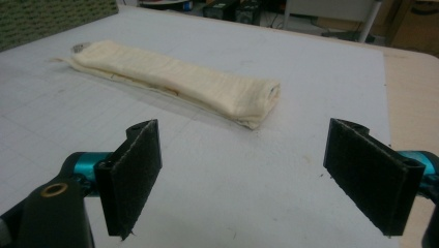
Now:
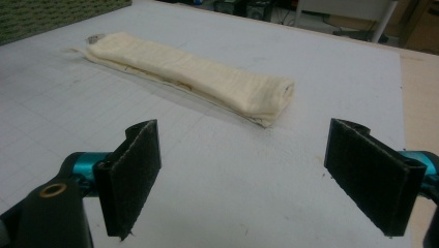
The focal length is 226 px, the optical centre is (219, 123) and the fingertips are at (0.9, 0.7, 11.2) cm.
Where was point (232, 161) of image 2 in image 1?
[220, 165]
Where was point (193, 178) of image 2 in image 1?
[181, 182]
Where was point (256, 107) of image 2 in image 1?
[242, 110]
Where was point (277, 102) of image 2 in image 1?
[263, 104]
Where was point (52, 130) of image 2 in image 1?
[35, 141]
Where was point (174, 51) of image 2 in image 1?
[160, 57]
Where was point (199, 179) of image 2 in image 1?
[187, 183]
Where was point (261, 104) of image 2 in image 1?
[247, 107]
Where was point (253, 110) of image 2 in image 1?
[239, 113]
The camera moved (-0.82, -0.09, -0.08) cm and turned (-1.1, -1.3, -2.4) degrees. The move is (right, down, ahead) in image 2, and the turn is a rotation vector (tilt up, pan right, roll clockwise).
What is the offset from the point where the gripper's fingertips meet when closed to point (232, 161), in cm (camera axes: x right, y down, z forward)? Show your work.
Same point in image 1: (220, 165)
Lens distortion: small, but there's too little parallax to triangulate reliably
Depth ≈ 20.5 cm
Right of the camera = (x - centre x) * depth / focal length = (232 - 219) * 20.5 / 226 = 1.2 cm
Down from the camera = (y - centre y) * depth / focal length = (161 - 123) * 20.5 / 226 = 3.4 cm
From the fingertips = (right, down, depth) - fingertips = (1.2, 3.4, 20.5) - (0.9, 0.7, 11.2) = (0.3, 2.7, 9.3) cm
Is that point where the fingertips would close? no
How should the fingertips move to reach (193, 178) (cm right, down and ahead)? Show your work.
Same point in image 1: (181, 182)
Lens distortion: small
With the camera's turn undone = (181, 182) rotated by (1.1, 1.3, 2.4) degrees = (184, 176)
Disparity in x = 184 - 193 = -9 px, too small to triangulate
Depth ≈ 19.2 cm
Right of the camera = (x - centre x) * depth / focal length = (193 - 219) * 19.2 / 226 = -2.2 cm
Down from the camera = (y - centre y) * depth / focal length = (178 - 123) * 19.2 / 226 = 4.7 cm
From the fingertips = (right, down, depth) - fingertips = (-2.2, 4.7, 19.2) - (0.9, 0.7, 11.2) = (-3.1, 4.0, 8.0) cm
Is that point where the fingertips would close? no
